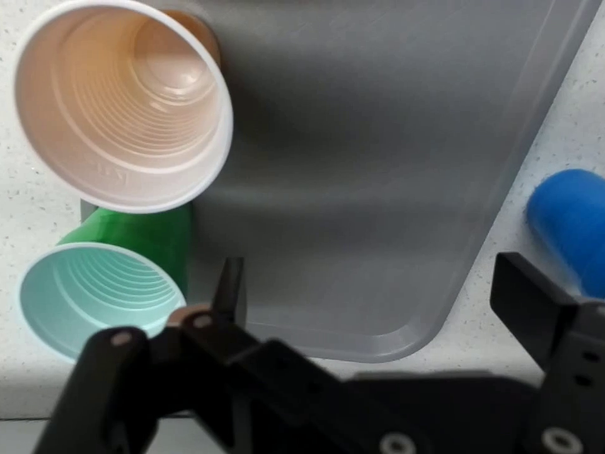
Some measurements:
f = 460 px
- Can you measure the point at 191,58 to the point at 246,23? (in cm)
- 4.1 centimetres
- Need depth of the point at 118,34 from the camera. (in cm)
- 26.0 centimetres
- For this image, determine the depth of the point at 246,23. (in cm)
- 28.4 centimetres
